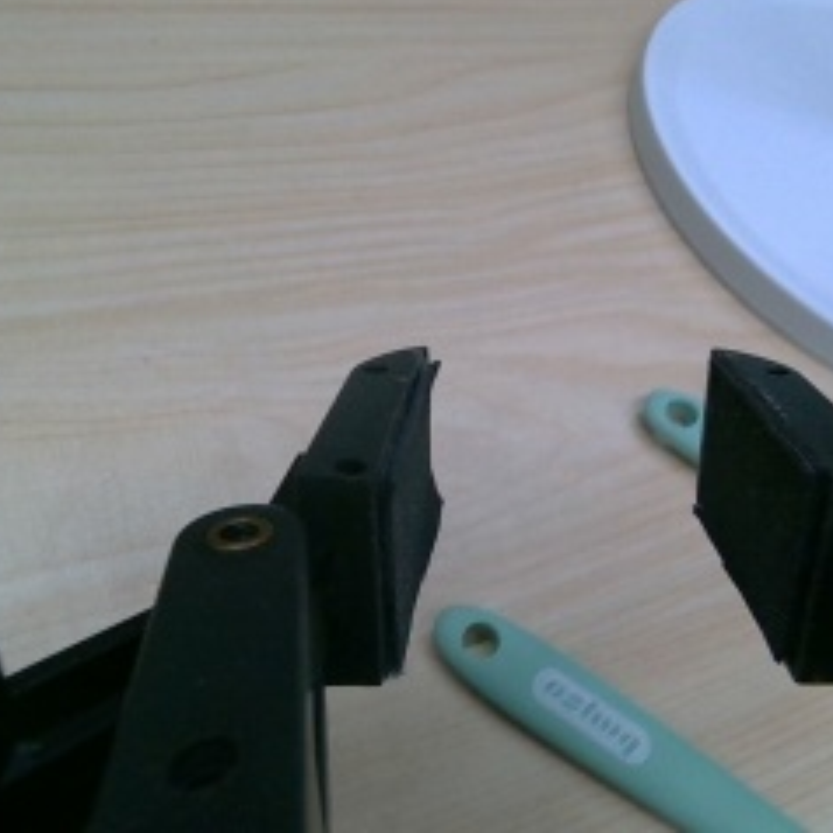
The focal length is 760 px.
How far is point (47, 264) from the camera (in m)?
0.173
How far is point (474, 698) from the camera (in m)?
0.144
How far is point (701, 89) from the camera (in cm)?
25.1
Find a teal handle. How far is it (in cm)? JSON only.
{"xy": [523, 677], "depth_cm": 14.2}
